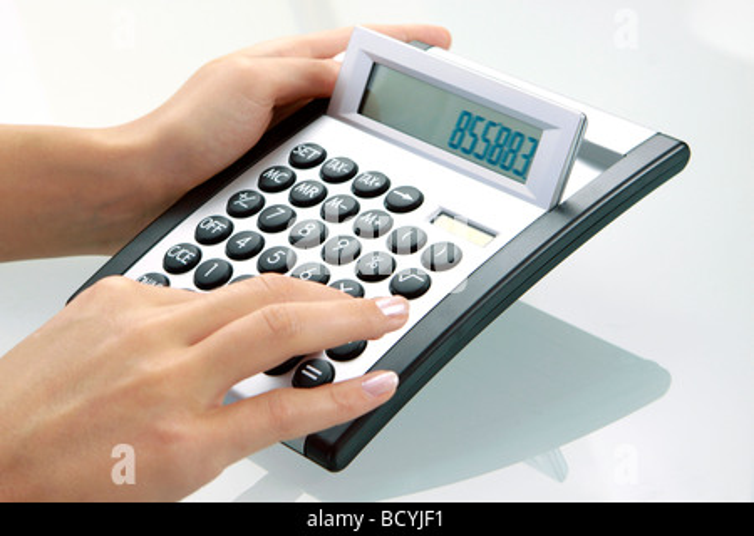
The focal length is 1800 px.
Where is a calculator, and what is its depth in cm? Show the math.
Location: (406, 210)
Endpoints: (74, 295), (662, 134)
Span in pixels = √((662 - 74)² + (295 - 134)²) = 610 px
Real span ≈ 22.3 cm
Depth = focal length · real span / span in pixels = 1800 · 22.3 / 610 = 65.8 cm
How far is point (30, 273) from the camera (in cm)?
74.0
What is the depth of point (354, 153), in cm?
68.7
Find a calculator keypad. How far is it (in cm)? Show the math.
Location: (315, 243)
Endpoints: (138, 277), (453, 243)
Span in pixels = √((453 - 138)² + (277 - 243)²) = 317 px
Real span ≈ 11.6 cm
Depth = focal length · real span / span in pixels = 1800 · 11.6 / 317 = 65.9 cm
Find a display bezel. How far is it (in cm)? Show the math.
Location: (469, 89)
Endpoints: (346, 62), (573, 159)
Span in pixels = √((573 - 346)² + (159 - 62)²) = 247 px
Real span ≈ 9.1 cm
Depth = focal length · real span / span in pixels = 1800 · 9.1 / 247 = 66.3 cm
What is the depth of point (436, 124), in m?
0.68
